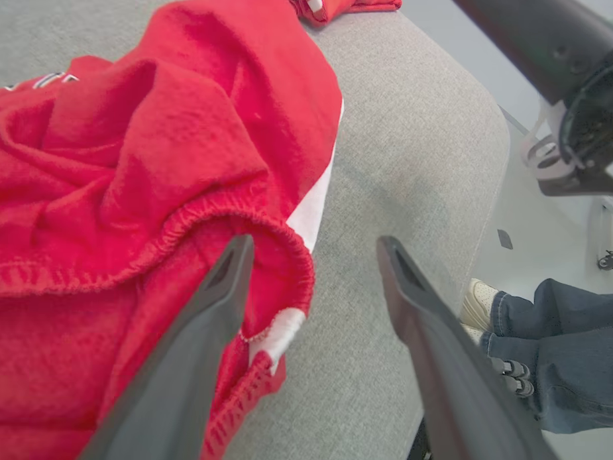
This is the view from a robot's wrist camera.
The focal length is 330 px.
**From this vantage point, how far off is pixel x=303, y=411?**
15.9 cm from the camera.

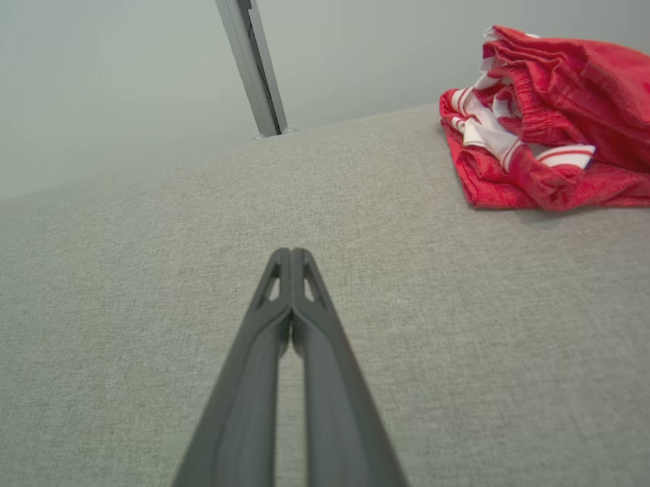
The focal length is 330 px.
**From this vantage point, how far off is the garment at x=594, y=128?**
21.0 cm from the camera.

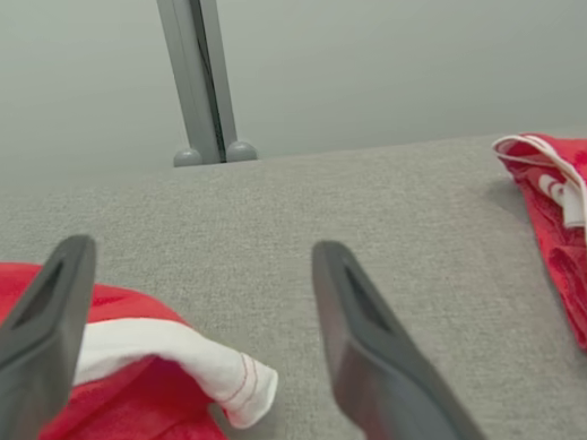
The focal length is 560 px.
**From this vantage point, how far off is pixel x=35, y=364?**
7.7 cm from the camera.

